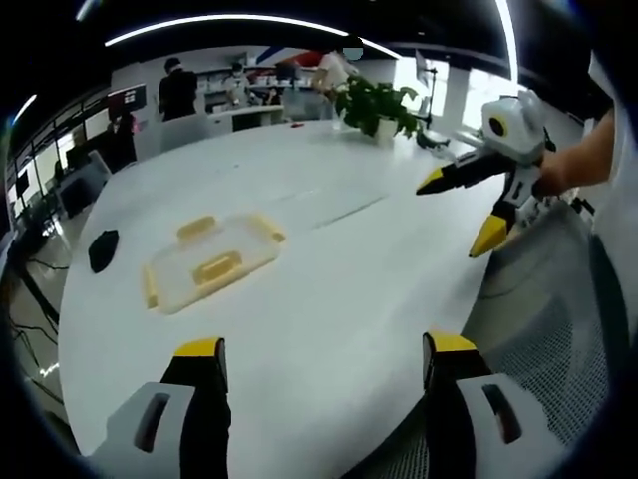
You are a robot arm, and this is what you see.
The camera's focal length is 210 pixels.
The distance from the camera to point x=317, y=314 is 204 millimetres.
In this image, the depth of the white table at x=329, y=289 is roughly 229 millimetres.
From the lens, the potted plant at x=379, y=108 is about 677 millimetres away.
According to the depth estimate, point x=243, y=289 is 221 millimetres from the camera.
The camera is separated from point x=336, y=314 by 205 millimetres.
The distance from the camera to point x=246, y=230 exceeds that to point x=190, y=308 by 107 millimetres.
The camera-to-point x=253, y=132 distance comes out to 938 millimetres.
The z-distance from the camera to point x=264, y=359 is 162 millimetres.
